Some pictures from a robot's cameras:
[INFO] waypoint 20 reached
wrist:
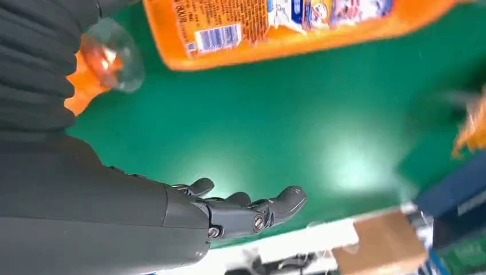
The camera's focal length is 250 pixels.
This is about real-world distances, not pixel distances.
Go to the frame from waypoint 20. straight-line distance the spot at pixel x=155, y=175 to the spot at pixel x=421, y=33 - 39.8 centimeters.
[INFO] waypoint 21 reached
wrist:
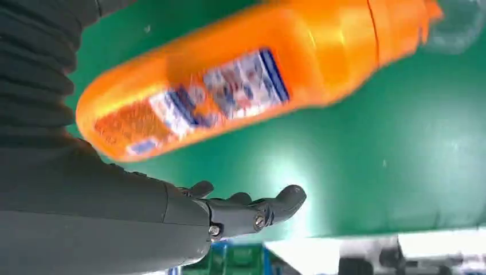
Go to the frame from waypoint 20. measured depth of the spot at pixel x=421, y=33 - 27.1 centimeters.
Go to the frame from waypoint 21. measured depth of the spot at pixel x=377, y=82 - 23.5 centimeters.
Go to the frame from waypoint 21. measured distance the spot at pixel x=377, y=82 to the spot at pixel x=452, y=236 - 53.3 centimeters.
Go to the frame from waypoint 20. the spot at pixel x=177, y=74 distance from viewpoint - 26.7 centimeters.
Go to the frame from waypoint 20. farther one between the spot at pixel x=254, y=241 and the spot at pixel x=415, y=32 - The spot at pixel x=254, y=241.
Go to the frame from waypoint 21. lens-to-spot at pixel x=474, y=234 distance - 52.6 centimeters.
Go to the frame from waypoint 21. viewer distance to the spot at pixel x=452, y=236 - 54.7 centimeters.
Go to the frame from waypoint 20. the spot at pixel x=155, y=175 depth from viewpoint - 39.3 centimeters.
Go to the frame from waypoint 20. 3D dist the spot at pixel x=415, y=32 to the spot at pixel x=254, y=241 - 58.6 centimeters.
